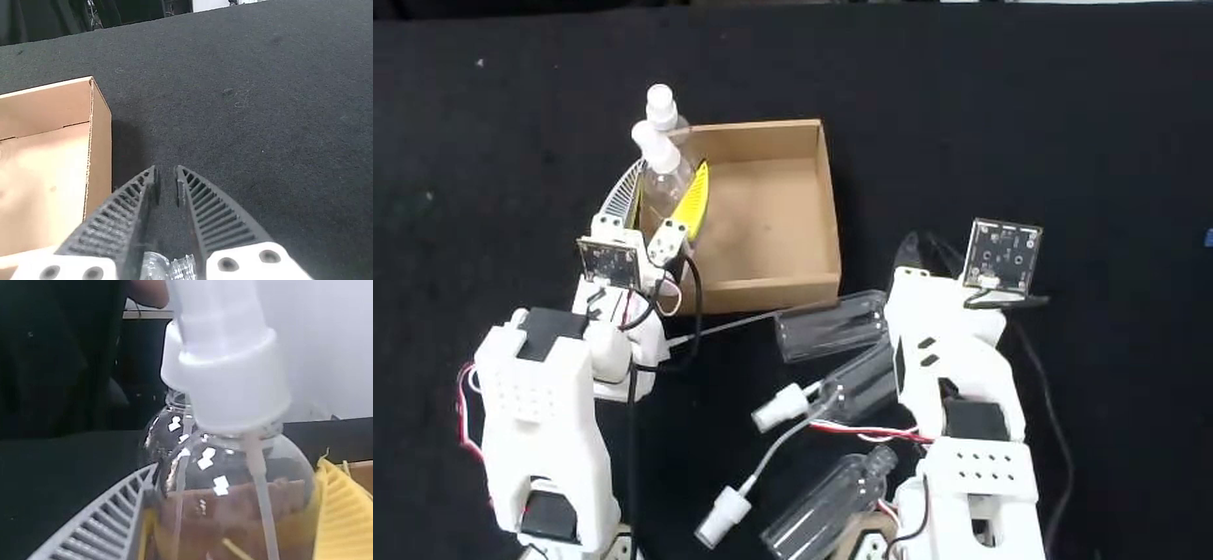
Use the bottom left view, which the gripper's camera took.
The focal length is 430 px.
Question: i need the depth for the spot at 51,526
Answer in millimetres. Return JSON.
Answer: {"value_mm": 259}

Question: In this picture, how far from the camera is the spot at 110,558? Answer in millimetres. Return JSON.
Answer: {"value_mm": 92}

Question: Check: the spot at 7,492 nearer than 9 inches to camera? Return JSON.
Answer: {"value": false}

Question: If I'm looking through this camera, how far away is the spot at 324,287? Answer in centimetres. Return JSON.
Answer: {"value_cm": 132.9}

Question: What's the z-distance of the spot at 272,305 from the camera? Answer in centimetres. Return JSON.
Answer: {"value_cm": 153.3}

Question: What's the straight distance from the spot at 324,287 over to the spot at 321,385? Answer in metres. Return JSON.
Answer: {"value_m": 0.318}

